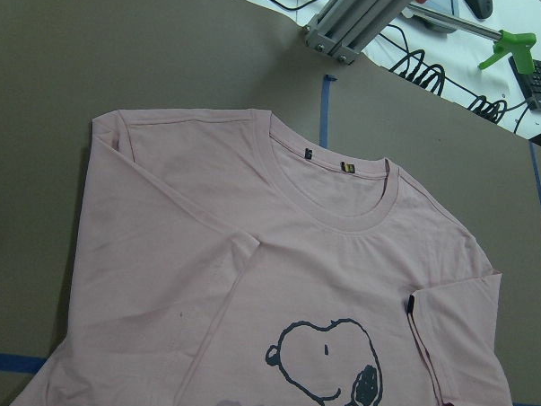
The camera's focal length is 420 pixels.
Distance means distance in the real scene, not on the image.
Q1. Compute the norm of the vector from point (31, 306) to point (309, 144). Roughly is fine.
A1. 30 cm

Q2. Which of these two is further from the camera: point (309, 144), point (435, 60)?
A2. point (435, 60)

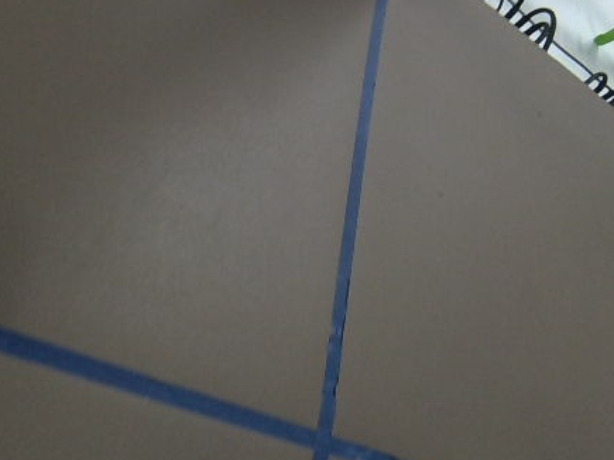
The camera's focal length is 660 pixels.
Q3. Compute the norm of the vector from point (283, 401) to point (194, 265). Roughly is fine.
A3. 8 cm

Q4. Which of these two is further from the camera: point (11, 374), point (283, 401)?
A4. point (283, 401)

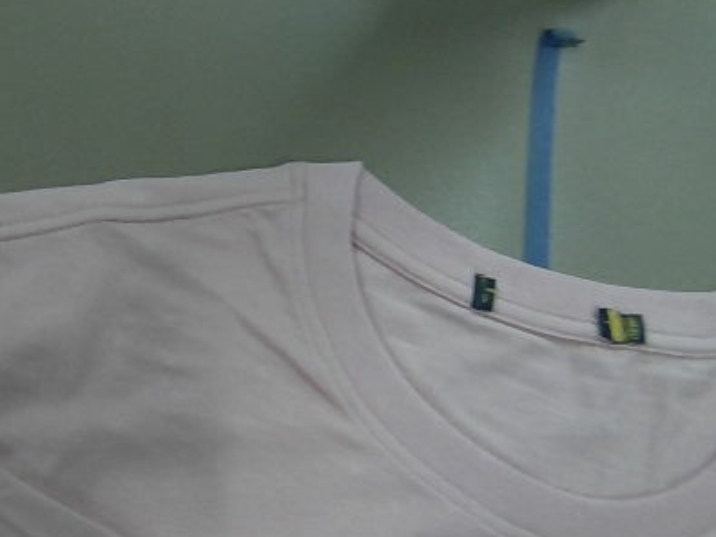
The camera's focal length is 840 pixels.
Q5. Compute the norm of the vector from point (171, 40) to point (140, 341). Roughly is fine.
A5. 11 cm

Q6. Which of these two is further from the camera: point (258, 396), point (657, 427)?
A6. point (657, 427)

